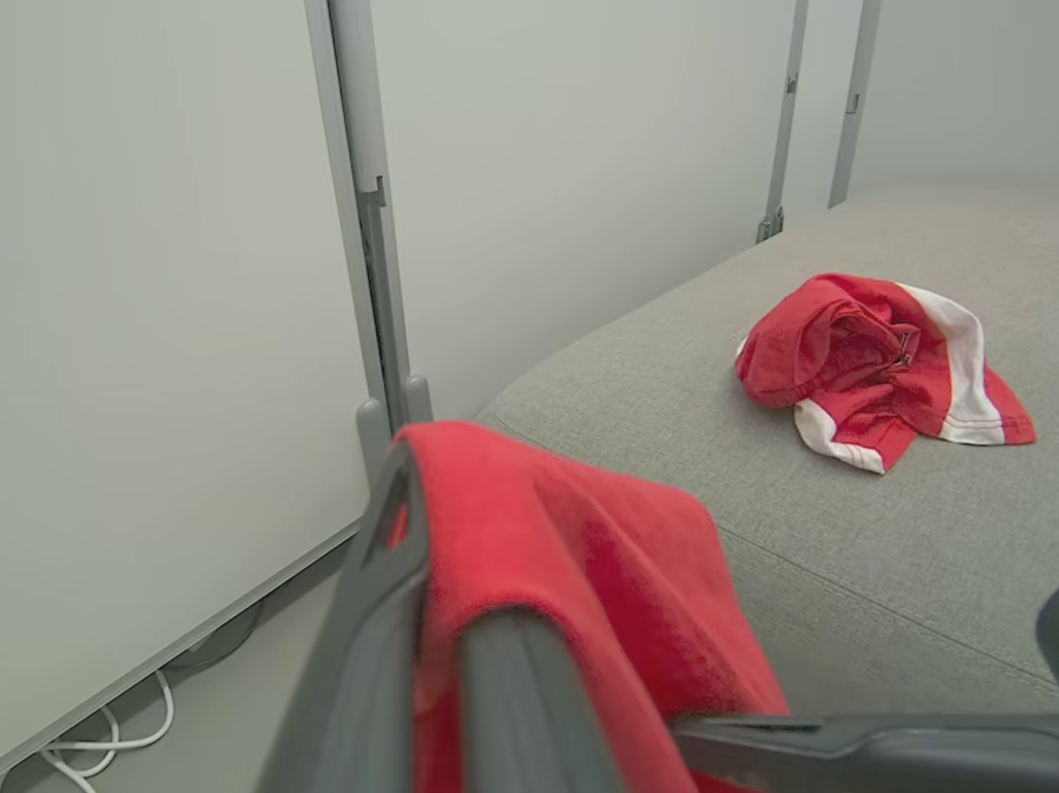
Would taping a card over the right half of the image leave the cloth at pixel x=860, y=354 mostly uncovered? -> no
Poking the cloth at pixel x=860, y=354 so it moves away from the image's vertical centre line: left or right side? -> left
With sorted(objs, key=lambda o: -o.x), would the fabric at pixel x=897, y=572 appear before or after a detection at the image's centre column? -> before
